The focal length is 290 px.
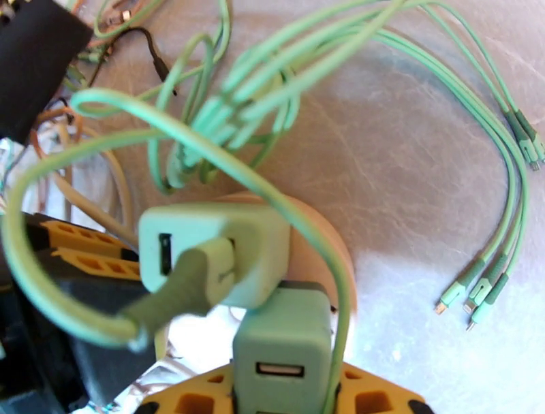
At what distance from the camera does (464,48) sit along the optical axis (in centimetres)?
10.9

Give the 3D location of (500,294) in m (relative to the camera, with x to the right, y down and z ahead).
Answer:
(0.131, 0.043, 0.127)

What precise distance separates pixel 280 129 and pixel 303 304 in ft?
0.274

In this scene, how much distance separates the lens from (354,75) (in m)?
0.125

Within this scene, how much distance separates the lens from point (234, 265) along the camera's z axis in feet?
0.231

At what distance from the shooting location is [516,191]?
0.117 m

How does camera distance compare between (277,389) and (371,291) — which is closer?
(277,389)

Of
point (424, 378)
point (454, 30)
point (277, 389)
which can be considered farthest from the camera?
point (424, 378)

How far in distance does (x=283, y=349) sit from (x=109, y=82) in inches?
7.57

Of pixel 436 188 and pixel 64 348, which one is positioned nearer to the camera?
pixel 64 348

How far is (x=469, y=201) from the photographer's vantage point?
4.90 inches

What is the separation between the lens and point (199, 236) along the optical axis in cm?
7.1

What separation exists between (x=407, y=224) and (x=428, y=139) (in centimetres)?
4.4

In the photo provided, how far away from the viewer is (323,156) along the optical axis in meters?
0.135

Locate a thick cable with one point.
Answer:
(169, 299)

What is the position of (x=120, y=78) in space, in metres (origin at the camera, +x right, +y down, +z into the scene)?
(-0.107, -0.095, 0.147)

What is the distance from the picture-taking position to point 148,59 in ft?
0.467

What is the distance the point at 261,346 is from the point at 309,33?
14.5cm
